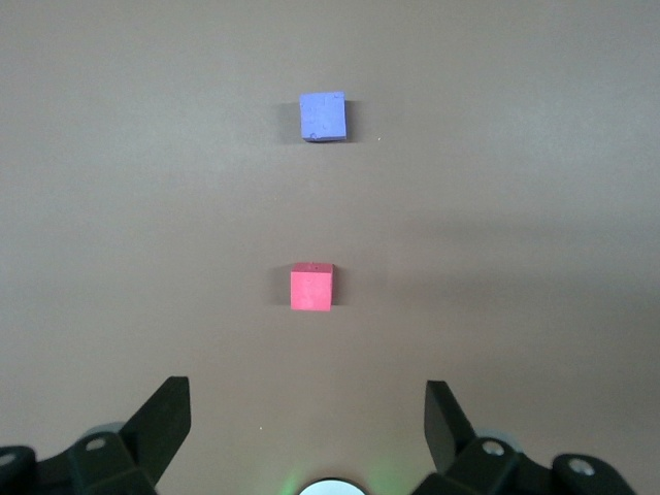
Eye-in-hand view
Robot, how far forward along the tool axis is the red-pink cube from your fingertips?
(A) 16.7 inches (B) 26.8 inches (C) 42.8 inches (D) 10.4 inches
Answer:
A
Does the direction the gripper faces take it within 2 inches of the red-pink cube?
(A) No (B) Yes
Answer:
B
